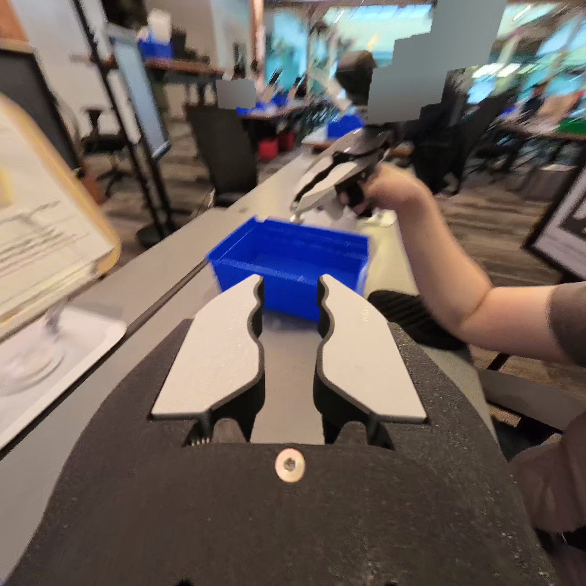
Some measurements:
Please tell me whether the surface at column 549, row 331 or the surface at column 527, row 135 is farther from the camera.
A: the surface at column 549, row 331 B: the surface at column 527, row 135
=> B
Which sits in front relative to the camera, the surface at column 22, row 362 or the surface at column 571, row 57?
A: the surface at column 22, row 362 B: the surface at column 571, row 57
=> A
How far into the scene is the surface at column 371, row 433, counting from the camera?
A: 44 mm B: 30 mm C: 20 mm D: 64 mm
=> D
Quick one: depth of the surface at column 303, row 415?
A: 341 mm B: 218 mm
=> A
Let me know the depth of the surface at column 513, row 220.
A: 5540 mm B: 2710 mm
=> B
